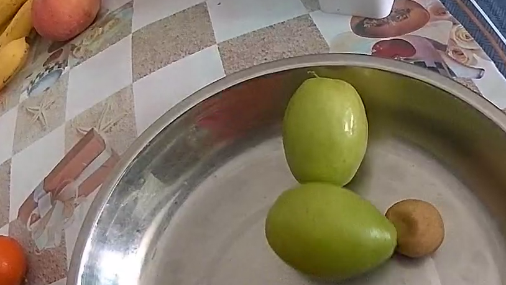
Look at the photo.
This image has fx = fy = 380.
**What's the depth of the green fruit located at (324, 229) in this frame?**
Roughly 141mm.

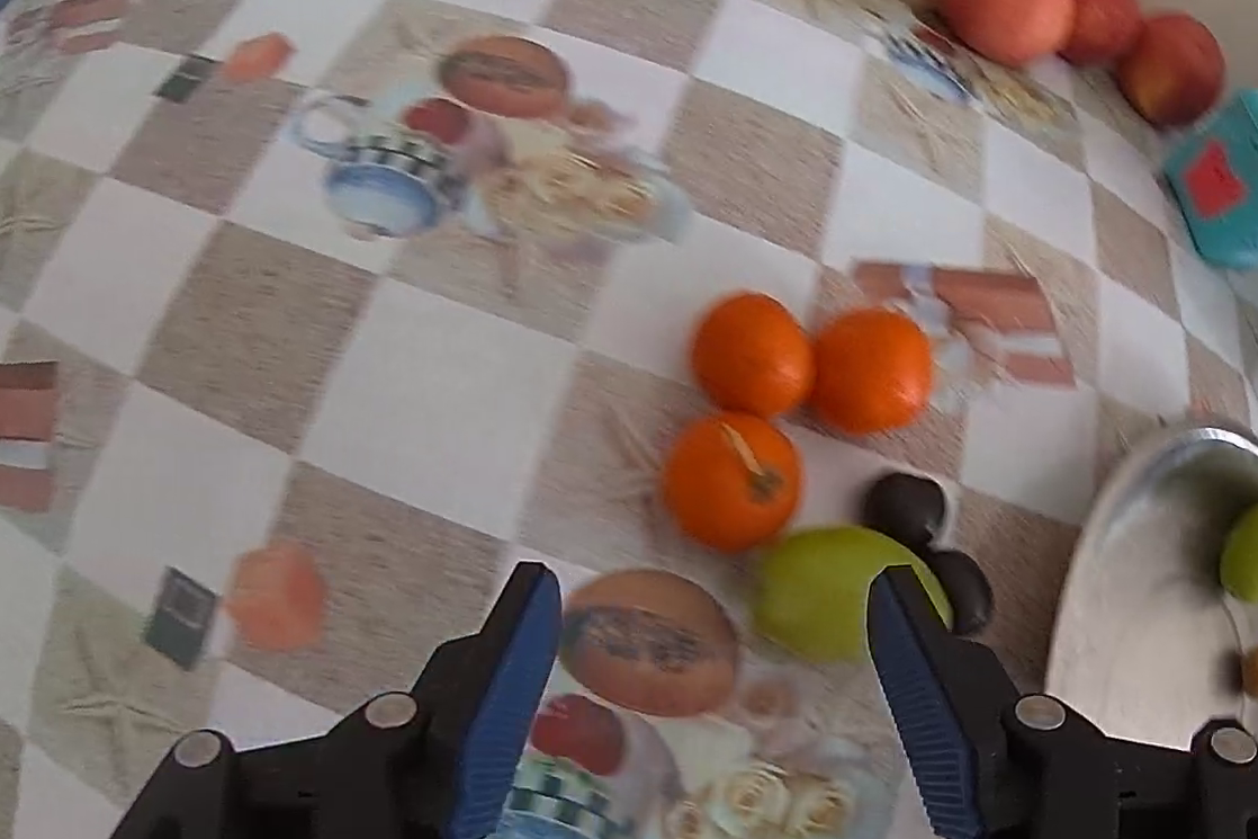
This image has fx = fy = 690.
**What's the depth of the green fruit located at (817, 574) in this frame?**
Roughly 165mm.

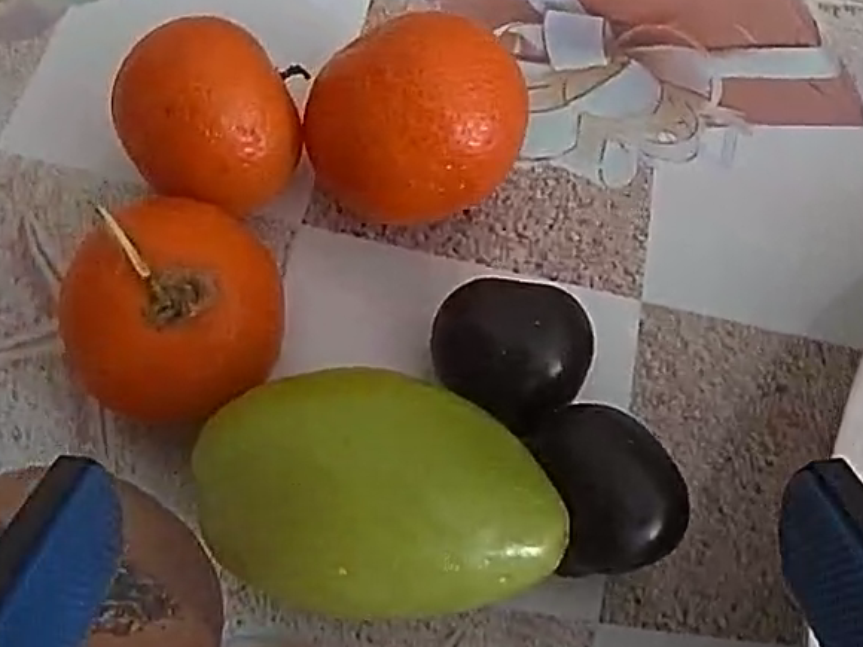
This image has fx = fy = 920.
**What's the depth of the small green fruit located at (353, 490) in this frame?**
Roughly 115mm.

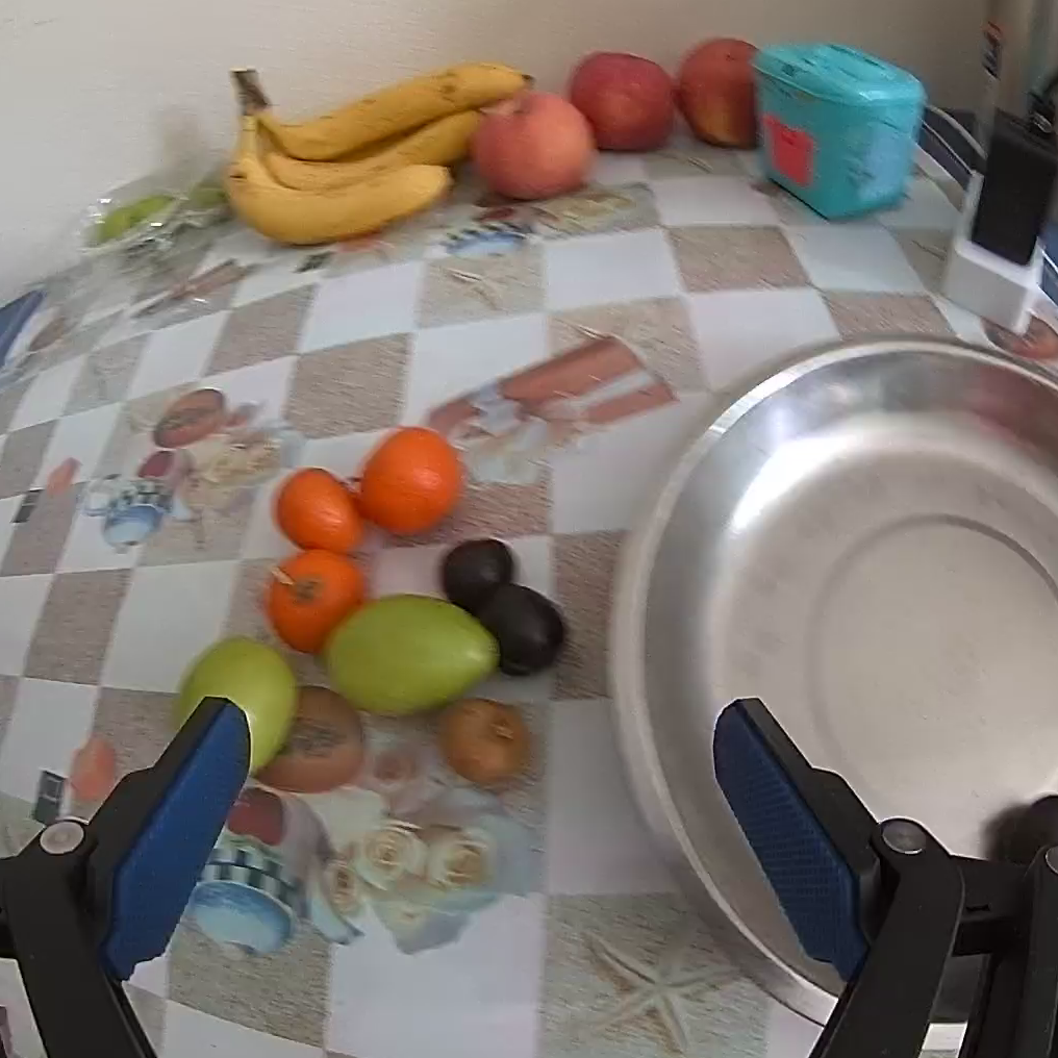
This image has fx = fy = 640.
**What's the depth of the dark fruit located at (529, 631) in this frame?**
Roughly 184mm.

